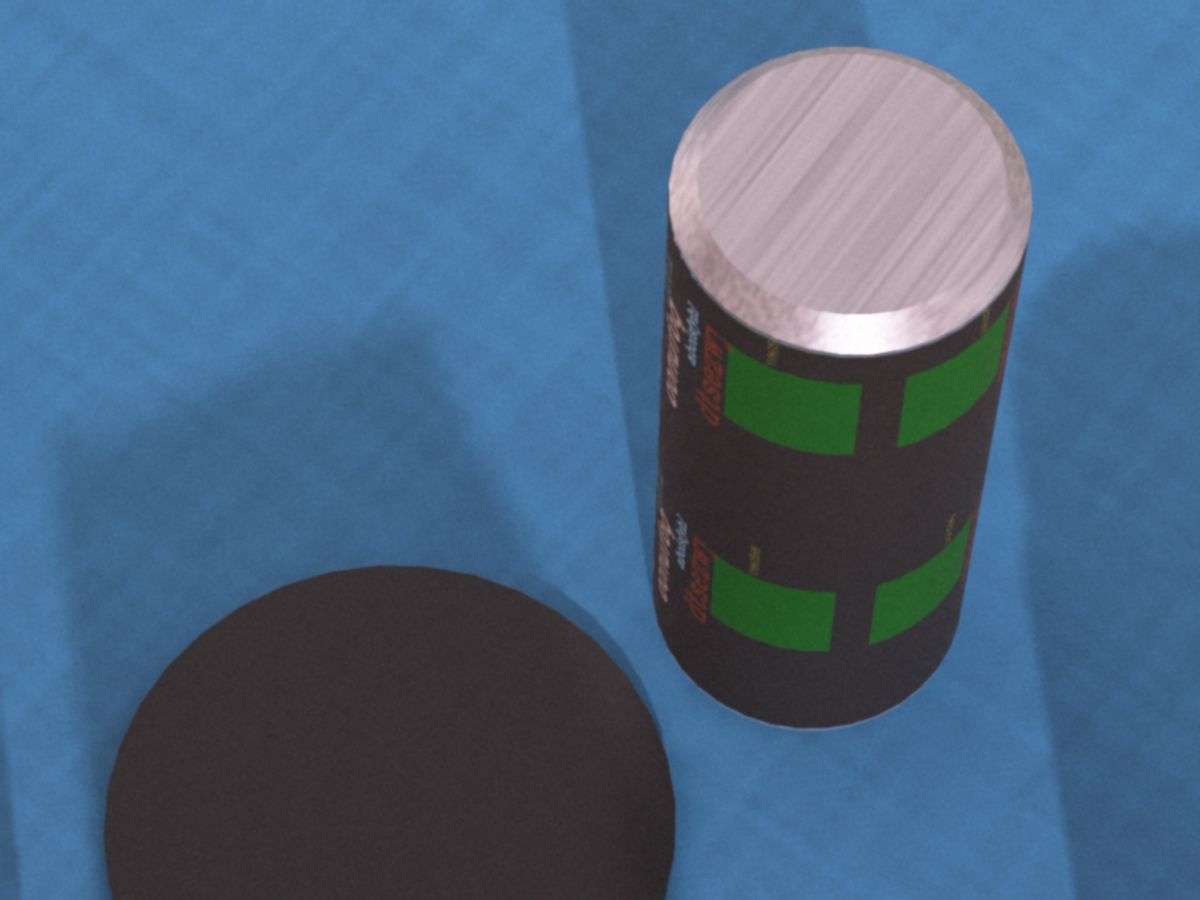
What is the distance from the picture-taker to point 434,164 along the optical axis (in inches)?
30.33

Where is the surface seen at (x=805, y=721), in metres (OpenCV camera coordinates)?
(0.035, 0.046, 0.708)

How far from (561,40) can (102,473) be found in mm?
122

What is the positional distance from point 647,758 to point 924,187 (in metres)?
0.139

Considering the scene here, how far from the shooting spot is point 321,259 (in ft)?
2.495

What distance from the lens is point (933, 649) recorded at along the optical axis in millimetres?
705

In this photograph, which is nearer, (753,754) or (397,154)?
(753,754)

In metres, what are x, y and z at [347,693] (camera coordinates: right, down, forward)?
(-0.043, 0.041, 0.714)

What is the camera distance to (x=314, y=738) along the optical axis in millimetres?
710

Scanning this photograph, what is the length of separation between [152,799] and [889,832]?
0.405ft

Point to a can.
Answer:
(830, 379)

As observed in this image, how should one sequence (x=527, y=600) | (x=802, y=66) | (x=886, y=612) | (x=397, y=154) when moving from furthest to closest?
1. (x=397, y=154)
2. (x=527, y=600)
3. (x=886, y=612)
4. (x=802, y=66)

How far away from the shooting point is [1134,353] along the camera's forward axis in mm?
752

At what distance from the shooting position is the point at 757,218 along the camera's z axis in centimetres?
60.7

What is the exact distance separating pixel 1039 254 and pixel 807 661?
11.2cm

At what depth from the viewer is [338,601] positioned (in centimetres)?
72.2

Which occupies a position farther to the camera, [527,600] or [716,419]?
[527,600]

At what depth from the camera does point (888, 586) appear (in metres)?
0.668
